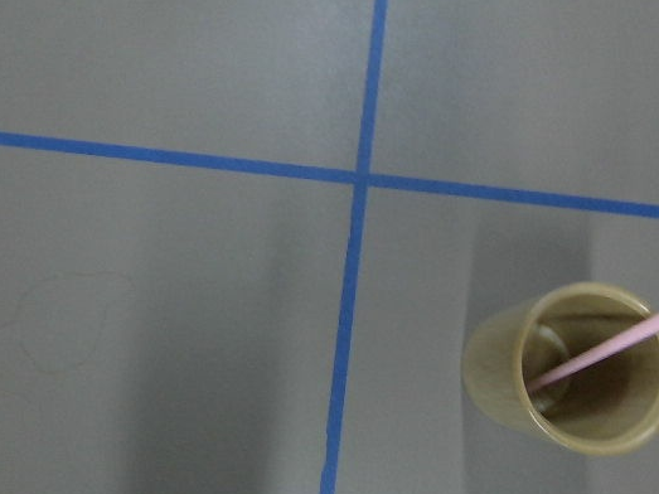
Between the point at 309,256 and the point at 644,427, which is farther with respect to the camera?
the point at 309,256

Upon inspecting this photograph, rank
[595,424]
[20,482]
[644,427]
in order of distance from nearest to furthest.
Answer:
1. [644,427]
2. [595,424]
3. [20,482]

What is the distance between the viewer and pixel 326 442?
0.388 meters

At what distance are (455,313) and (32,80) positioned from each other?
1.166ft

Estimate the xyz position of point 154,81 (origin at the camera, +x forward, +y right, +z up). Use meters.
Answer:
(0.444, -0.130, 0.123)

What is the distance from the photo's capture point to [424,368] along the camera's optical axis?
1.298ft

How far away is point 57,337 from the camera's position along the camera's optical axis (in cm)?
40.7

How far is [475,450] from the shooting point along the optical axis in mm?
384

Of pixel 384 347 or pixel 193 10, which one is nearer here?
pixel 384 347

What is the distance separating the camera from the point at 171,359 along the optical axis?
402 millimetres

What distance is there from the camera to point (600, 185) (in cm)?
41.8

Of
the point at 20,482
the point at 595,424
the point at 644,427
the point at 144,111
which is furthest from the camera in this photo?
the point at 144,111

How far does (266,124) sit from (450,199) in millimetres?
146

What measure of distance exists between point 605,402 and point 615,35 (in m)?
0.288

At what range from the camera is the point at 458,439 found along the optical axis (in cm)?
38.6

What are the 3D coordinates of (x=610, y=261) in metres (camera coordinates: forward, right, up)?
(0.406, 0.201, -0.010)

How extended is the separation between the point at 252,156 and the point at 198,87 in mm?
68

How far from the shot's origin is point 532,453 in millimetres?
382

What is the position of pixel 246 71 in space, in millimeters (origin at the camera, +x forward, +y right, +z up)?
(444, -62, 132)

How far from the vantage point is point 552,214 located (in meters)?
0.415

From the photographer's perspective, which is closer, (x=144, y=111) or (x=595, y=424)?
(x=595, y=424)

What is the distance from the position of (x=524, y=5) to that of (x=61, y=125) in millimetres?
362

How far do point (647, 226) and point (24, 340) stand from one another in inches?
17.49
